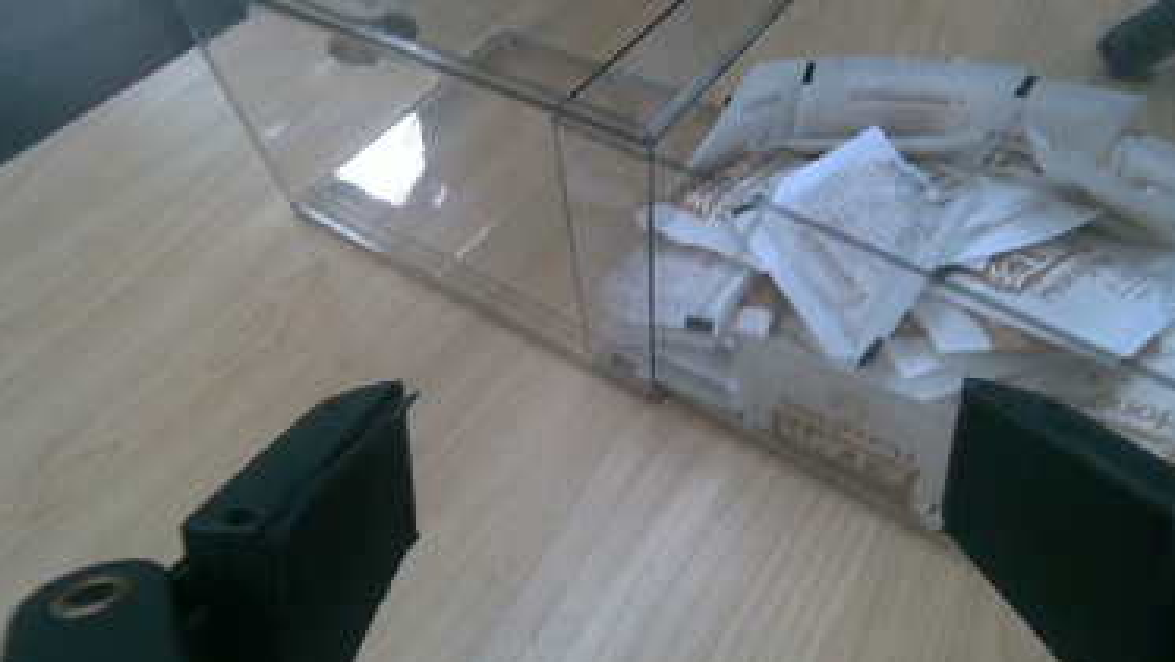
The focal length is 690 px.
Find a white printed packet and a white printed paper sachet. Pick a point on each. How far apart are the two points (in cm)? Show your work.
White printed packet: pixel (700, 278), depth ≈ 20.2 cm
White printed paper sachet: pixel (852, 228), depth ≈ 18.6 cm
Gap across the image ≈ 4.1 cm
Depth gap = 20.2 − 18.6 = 1.6 cm
Straight-line distance = √(gap across the image² + depth gap²) = √(4.1² + 1.6²) = 4.4 cm
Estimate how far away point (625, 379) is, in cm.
23.7
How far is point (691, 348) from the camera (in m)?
0.205
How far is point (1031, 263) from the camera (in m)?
0.186
